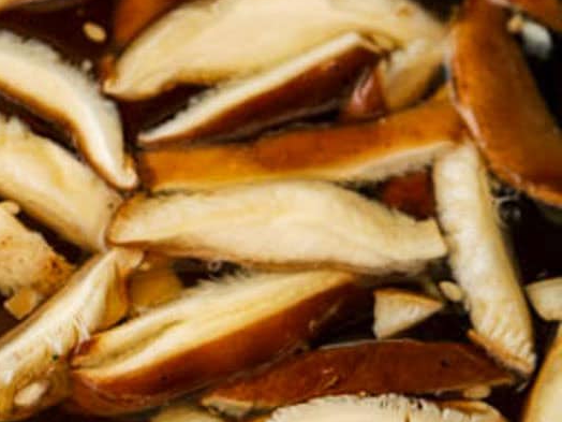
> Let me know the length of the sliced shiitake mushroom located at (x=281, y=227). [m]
0.048
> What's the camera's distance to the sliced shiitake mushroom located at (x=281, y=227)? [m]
0.477
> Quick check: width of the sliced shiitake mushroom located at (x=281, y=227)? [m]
0.013
